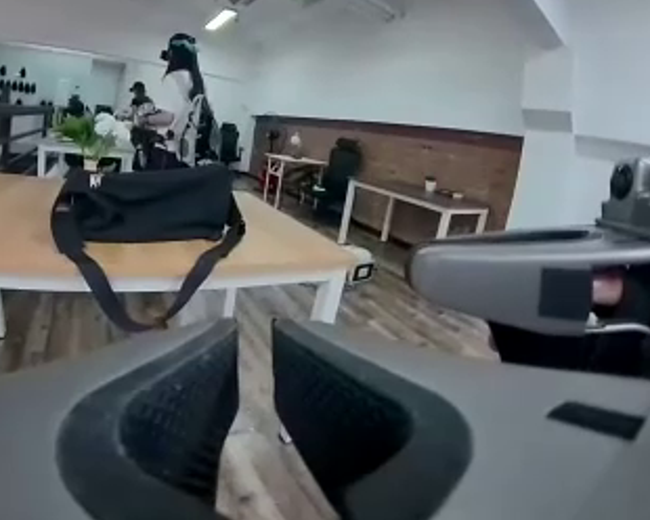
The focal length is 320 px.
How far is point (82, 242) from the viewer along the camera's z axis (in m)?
0.536

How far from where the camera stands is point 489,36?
2.508m

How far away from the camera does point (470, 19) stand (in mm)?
2581

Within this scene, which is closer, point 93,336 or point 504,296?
point 504,296

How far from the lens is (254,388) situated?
1358mm

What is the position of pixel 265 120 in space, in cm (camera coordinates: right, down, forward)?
(-111.3, -269.5, 565.9)

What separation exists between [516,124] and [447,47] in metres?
1.144

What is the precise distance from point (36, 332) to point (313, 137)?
4.431 meters

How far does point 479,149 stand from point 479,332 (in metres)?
1.733

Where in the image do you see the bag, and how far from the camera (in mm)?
(145, 204), 665 mm

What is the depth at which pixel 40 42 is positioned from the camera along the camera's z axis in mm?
3374

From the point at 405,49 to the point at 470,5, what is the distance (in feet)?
2.985

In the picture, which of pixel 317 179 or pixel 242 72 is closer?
pixel 317 179

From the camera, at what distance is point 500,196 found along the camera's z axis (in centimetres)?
287.1

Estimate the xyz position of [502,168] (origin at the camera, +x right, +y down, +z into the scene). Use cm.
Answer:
(168.6, -76.0, 280.2)

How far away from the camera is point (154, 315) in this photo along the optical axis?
1.581m

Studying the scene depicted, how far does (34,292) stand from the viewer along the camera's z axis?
1343 mm

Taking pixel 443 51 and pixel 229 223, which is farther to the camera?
pixel 443 51
